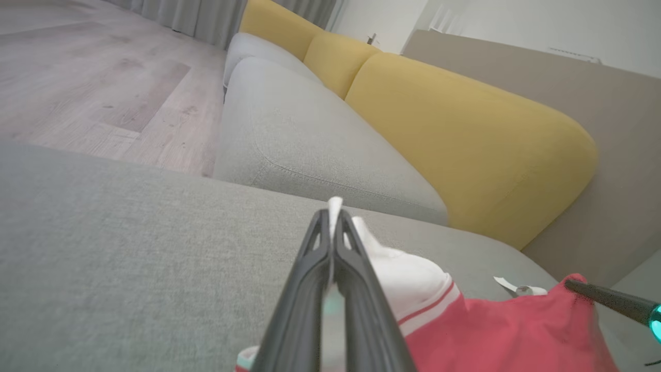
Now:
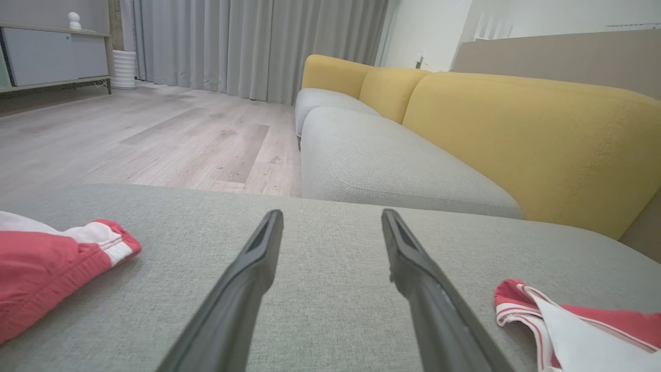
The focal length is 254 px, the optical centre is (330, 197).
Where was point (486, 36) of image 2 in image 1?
[440, 28]
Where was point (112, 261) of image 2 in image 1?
out of view
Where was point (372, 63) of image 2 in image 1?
[323, 25]
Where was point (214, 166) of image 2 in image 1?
[98, 103]
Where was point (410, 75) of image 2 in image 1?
[360, 49]
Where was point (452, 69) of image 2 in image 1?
[403, 53]
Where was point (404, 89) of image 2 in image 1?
[352, 62]
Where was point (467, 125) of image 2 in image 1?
[409, 115]
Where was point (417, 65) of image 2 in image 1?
[369, 41]
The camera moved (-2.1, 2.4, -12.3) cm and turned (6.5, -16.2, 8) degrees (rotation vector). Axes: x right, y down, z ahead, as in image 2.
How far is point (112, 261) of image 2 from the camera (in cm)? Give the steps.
Same point in image 1: out of view, so can't triangulate
Estimated depth ≈ 18.8 cm
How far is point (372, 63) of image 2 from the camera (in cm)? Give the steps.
Same point in image 1: (323, 25)
Lens distortion: small
With the camera's turn undone = (323, 25) rotated by (-6.5, 16.2, -8) degrees = (373, 59)
Shift in y = 59 − 63 = -4 px, too small to triangulate
Estimated depth ≈ 336.9 cm
